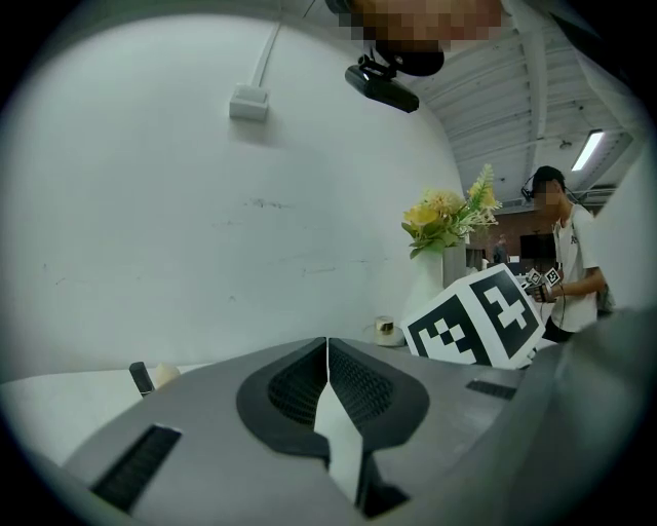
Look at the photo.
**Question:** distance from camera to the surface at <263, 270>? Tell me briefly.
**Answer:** The depth is 305 millimeters.

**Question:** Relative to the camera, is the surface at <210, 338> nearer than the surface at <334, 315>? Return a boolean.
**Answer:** true

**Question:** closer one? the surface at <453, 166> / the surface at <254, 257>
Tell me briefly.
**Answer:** Closer: the surface at <254, 257>

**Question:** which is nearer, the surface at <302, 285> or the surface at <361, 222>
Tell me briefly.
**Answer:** The surface at <302, 285> sits closer.

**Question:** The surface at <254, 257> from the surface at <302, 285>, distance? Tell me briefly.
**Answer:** 122 millimeters

